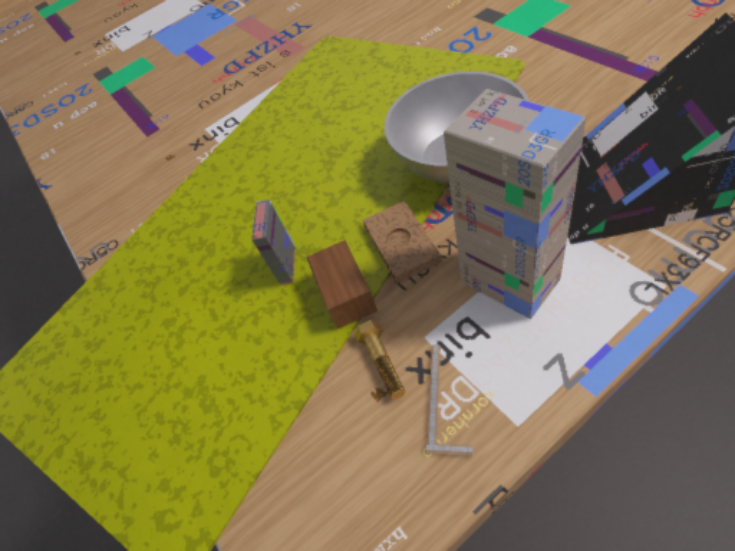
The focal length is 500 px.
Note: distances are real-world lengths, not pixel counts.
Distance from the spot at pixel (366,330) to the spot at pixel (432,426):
2.8 in
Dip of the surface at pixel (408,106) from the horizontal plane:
74 degrees
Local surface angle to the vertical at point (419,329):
90 degrees
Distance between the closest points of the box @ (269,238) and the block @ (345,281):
0.7 in
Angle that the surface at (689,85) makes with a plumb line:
45 degrees
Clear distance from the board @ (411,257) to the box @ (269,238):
2.2 in
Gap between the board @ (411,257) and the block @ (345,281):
0.8 in
